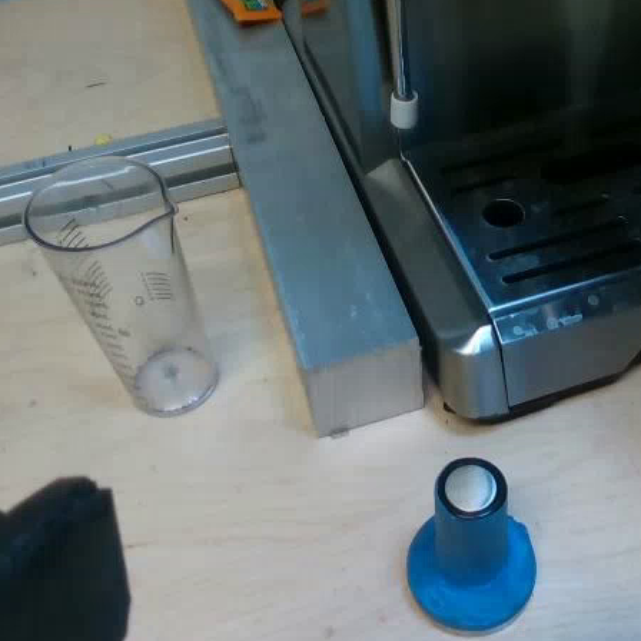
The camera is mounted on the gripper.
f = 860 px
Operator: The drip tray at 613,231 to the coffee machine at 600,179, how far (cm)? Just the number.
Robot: 3.6
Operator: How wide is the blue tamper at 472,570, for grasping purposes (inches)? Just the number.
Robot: 1.8
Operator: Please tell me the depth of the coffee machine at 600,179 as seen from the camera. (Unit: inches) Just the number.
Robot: 16.3
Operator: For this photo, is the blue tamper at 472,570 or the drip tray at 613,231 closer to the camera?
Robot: blue tamper
